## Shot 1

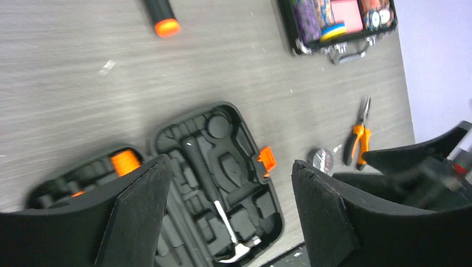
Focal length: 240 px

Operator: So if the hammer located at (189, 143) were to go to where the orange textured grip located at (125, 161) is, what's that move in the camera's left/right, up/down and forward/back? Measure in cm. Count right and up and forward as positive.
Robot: [-7.2, -2.1, -4.6]
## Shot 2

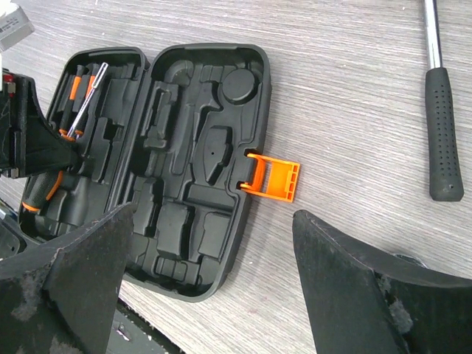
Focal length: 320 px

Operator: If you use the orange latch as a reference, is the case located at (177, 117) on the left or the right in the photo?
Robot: left
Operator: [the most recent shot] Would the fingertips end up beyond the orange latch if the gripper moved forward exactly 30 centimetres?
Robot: yes
